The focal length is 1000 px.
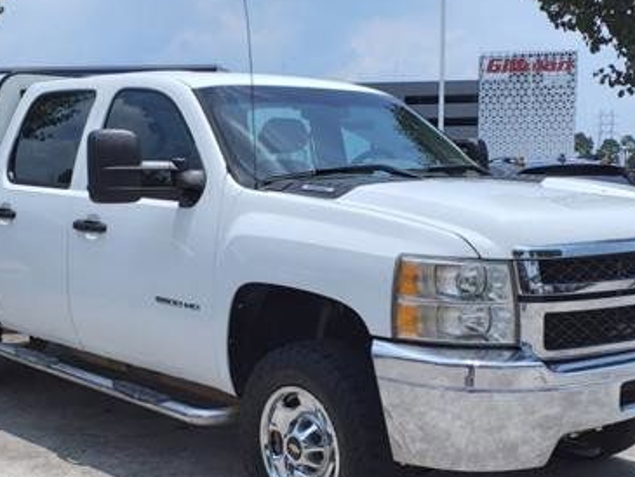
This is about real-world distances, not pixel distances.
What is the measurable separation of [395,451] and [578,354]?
0.78 meters

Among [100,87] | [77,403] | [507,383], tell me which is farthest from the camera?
[77,403]

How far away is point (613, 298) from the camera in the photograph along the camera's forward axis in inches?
150

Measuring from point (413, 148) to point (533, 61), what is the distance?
5057cm

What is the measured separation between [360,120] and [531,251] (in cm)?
182

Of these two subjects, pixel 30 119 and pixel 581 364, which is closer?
pixel 581 364

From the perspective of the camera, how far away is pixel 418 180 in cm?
455

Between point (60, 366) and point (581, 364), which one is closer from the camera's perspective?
point (581, 364)

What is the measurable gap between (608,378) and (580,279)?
38cm

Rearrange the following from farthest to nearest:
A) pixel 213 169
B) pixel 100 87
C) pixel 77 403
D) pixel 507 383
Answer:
pixel 77 403 → pixel 100 87 → pixel 213 169 → pixel 507 383

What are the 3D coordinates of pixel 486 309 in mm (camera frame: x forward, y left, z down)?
(3564, -604, 252)

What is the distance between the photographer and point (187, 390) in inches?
212

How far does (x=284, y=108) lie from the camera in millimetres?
4952

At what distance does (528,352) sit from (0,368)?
16.9ft

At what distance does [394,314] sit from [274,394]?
738mm

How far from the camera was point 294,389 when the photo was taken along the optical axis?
3999 millimetres

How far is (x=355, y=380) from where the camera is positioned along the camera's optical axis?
382 cm

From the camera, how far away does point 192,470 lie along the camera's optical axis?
5.08 meters

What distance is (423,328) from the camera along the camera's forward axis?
3.60 meters

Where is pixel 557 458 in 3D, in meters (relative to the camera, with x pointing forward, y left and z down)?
(5.17, -1.26, 1.15)

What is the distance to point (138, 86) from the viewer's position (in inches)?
202

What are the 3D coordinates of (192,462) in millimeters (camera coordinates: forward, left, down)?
(5231, 663, 1183)

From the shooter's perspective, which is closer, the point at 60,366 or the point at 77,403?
the point at 60,366
